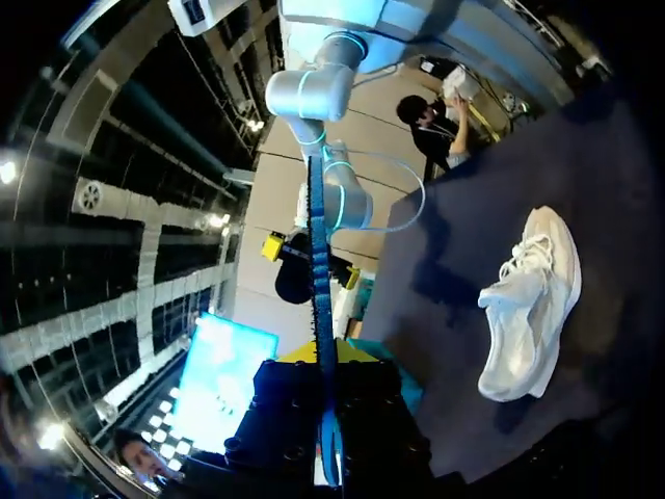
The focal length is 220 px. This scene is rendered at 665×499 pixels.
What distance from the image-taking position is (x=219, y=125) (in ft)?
16.05

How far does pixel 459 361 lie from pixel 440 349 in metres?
0.08

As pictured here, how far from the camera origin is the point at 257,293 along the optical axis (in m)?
2.50

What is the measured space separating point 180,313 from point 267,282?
513.8 cm

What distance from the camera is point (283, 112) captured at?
414mm

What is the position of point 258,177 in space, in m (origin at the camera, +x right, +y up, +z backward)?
(-0.769, 0.824, -2.153)

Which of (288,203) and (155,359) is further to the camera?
(155,359)

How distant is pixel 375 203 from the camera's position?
2272mm

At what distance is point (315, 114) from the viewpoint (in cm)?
41.0

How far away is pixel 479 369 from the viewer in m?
0.30

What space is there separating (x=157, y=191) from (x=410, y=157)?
5163 mm

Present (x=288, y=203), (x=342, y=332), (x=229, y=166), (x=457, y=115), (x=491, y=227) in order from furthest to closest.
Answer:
1. (x=229, y=166)
2. (x=288, y=203)
3. (x=342, y=332)
4. (x=457, y=115)
5. (x=491, y=227)

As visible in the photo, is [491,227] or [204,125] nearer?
[491,227]

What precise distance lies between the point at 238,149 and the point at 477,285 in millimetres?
7594

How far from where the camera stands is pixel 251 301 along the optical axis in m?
2.52

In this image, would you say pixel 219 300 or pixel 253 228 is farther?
pixel 219 300

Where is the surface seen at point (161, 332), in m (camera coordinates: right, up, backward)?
(-4.766, -2.188, -4.566)

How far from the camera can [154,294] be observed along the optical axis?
406.8 centimetres

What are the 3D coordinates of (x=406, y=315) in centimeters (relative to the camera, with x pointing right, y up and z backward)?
(25.1, -20.0, -67.5)

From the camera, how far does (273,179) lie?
2167 millimetres

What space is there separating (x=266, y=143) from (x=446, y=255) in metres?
2.19

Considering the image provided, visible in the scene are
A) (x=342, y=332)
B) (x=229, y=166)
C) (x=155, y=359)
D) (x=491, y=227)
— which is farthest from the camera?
(x=229, y=166)

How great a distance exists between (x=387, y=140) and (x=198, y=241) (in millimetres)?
6086
